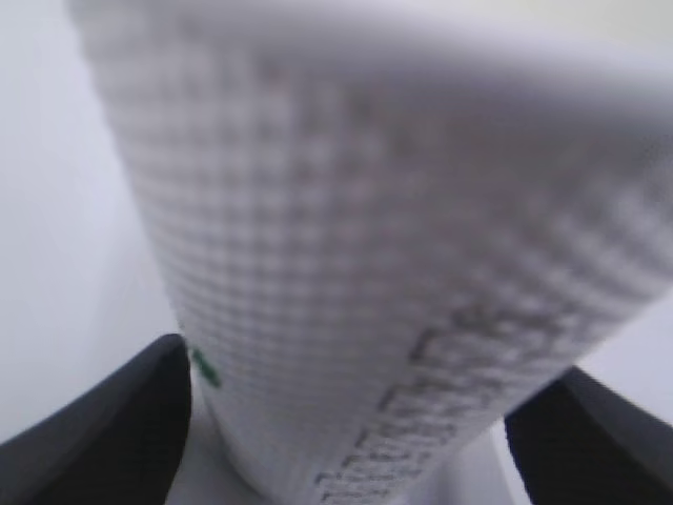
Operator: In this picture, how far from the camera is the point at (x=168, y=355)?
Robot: 10.6 cm.
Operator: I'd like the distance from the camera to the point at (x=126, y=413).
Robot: 8.6 cm.
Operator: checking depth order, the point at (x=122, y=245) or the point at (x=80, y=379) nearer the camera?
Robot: The point at (x=80, y=379).
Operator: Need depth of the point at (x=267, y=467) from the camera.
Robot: 9.9 cm.
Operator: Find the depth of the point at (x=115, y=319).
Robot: 14.4 cm.
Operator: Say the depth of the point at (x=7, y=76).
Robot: 21.9 cm.
